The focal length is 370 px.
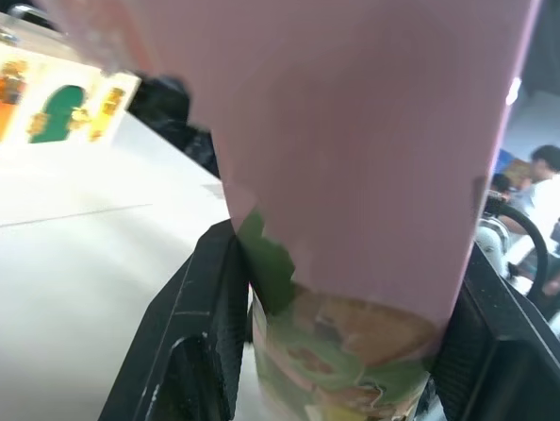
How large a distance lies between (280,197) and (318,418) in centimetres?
5.8

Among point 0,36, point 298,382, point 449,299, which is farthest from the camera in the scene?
point 0,36

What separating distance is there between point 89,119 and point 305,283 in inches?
20.94

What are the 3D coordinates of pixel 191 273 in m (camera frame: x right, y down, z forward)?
(-0.017, 0.012, 0.071)

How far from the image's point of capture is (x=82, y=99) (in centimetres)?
47.0

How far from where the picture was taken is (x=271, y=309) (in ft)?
0.254

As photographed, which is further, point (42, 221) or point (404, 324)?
point (42, 221)

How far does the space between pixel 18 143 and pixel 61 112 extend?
0.063 m

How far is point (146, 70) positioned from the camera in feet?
0.217

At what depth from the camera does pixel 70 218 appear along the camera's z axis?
383 millimetres

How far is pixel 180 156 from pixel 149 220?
348mm

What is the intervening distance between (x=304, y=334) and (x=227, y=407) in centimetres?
2.1

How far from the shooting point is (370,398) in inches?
3.07

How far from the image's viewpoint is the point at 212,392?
0.218 feet

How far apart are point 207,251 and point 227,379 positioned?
2.5 centimetres

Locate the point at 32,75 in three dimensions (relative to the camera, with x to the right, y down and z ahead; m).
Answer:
(-0.249, -0.136, 0.375)

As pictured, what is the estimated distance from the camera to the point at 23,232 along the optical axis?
32.8cm

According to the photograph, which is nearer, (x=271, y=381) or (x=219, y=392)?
(x=219, y=392)

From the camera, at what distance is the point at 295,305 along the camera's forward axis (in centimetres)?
7.2

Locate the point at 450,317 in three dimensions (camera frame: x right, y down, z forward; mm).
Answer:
(29, 19, 63)

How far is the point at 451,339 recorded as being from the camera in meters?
0.066

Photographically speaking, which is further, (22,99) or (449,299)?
(22,99)

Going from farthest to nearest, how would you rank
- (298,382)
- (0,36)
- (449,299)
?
(0,36) → (298,382) → (449,299)
